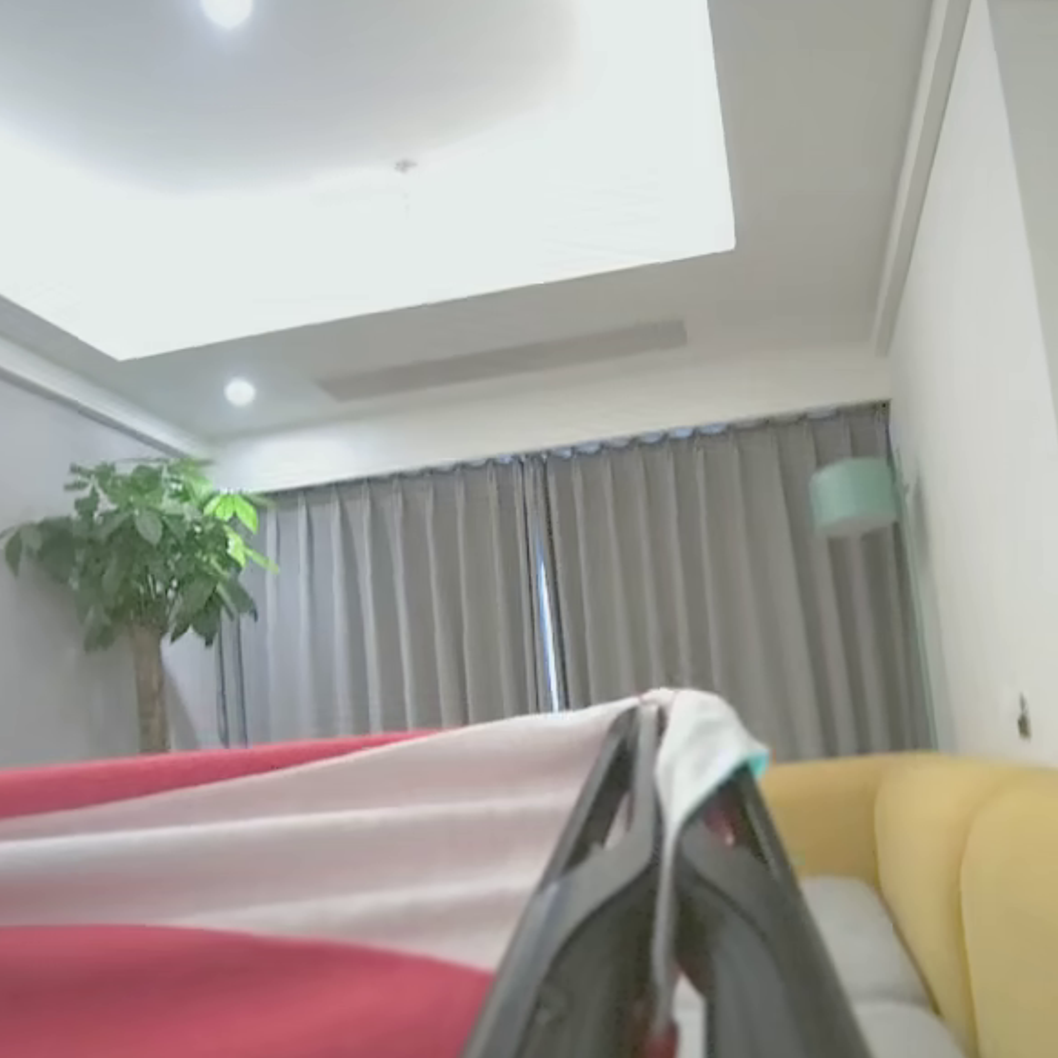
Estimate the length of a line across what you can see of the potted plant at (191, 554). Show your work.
Actual size ≈ 75.1 cm
Endpoints: (84, 633), (254, 509)
Size in the image = √((254 - 84)² + (633 - 509)²) = 210 px
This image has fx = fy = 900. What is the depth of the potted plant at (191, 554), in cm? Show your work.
Distance from the camera = focal length · actual size / size in the image = 900 · 75.1 / 210 = 321.9 cm
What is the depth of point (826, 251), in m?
2.997
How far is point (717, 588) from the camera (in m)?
3.657
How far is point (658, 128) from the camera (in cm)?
236.6
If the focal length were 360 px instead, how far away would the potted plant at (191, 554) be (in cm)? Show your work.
Distance from the camera = focal length · actual size / size in the image = 360 · 75.1 / 210 = 128.7 cm
